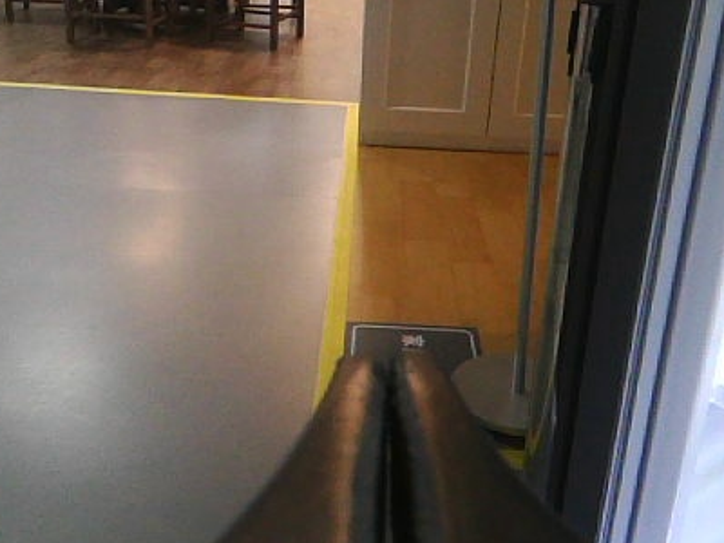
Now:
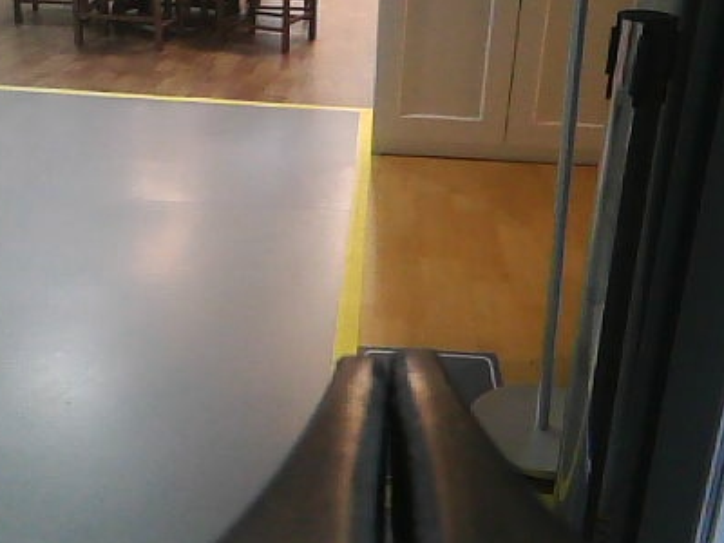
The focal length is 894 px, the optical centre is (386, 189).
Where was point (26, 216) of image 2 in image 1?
[24, 204]
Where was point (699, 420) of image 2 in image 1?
[620, 312]
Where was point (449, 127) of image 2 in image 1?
[433, 120]
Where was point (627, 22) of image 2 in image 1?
[584, 6]
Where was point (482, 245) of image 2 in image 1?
[464, 229]
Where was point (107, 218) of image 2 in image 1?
[103, 205]
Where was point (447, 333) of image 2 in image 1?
[430, 310]
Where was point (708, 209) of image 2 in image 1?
[624, 137]
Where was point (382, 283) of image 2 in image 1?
[368, 264]
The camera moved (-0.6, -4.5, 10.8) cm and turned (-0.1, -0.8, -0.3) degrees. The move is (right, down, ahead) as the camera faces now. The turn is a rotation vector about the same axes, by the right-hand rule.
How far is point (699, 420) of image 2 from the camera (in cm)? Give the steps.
Match in image 1: (620, 312)
Lens distortion: small
Corrected for the turn = (620, 312) rotated by (0.1, 0.8, 0.3) degrees = (633, 312)
Parallax in y = 312 − 420 = -108 px
Pixels from centre = 312 − 189 = 123 px
Depth = (focal length × move down − pixels from centre × move ahead) ÷ parallax = (894 × (-4.5) − 123 × 10.8) ÷ (-108) = (-4023 − 1328.4) ÷ (-108) = -5351.4 ÷ (-108) = 49.5 cm
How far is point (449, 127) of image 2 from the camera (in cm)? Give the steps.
Match in image 1: (433, 120)
Lens distortion: small
Corrected for the turn = (433, 120) rotated by (0.1, 0.8, 0.3) degrees = (446, 119)
Parallax in y = 119 − 127 = -8 px, too small to triangulate
Estimated depth ≈ 341.6 cm
